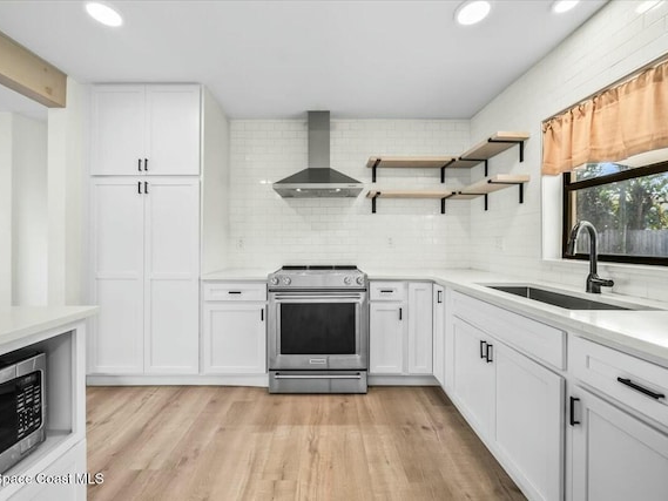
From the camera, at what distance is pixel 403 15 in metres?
2.06

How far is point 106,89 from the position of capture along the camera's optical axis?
287 cm

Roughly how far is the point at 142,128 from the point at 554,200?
3.21 m

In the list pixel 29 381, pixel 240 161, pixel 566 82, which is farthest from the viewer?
pixel 240 161

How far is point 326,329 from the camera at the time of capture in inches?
114

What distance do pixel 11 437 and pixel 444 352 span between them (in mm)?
2510

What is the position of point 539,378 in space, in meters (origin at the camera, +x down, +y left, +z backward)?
(0.52, -0.84, -1.49)

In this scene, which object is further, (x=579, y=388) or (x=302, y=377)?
(x=302, y=377)

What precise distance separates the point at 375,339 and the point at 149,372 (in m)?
1.90

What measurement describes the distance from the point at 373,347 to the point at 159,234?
2031 millimetres

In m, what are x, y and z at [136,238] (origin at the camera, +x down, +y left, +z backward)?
(-0.10, 1.65, -2.90)

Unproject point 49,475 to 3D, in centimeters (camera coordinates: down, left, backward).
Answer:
(68, 86, -104)

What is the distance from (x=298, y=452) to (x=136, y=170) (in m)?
2.48

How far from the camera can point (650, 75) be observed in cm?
172

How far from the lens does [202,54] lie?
96.6 inches

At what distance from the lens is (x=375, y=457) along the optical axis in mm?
2022

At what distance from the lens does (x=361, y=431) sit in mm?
2309

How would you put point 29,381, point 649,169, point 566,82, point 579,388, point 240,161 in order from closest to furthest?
point 29,381 → point 579,388 → point 649,169 → point 566,82 → point 240,161

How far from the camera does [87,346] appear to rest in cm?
281

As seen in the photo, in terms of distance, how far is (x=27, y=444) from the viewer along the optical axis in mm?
1028

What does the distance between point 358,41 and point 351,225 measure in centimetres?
180

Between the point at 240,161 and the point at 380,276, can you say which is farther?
the point at 240,161

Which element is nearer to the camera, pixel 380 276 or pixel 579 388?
pixel 579 388
